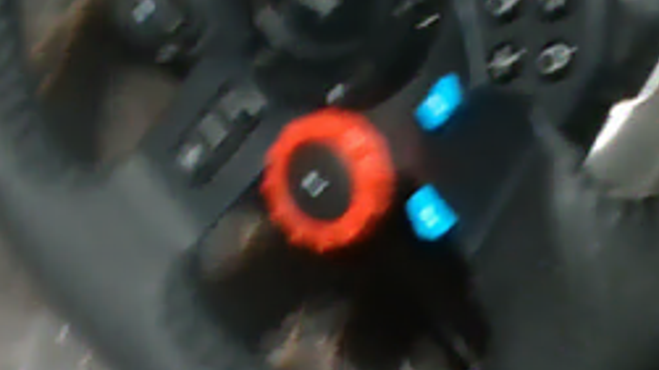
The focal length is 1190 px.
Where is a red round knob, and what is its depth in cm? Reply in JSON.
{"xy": [329, 185], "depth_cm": 31.2}
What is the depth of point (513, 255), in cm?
29.0
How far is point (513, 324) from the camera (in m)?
0.290
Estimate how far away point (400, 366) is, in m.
0.446
